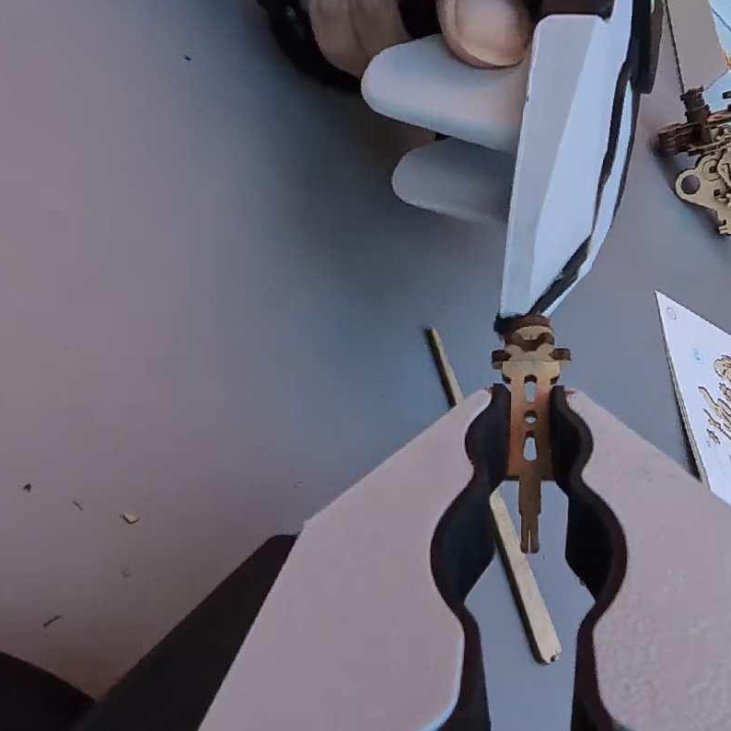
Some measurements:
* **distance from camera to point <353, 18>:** 9 in
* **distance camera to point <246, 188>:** 9 in
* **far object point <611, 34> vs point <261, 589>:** Point <611, 34>
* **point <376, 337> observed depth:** 9 in
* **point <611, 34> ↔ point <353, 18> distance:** 3 in
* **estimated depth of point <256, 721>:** 3 in
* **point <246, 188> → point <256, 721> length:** 7 in
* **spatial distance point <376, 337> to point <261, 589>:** 5 in
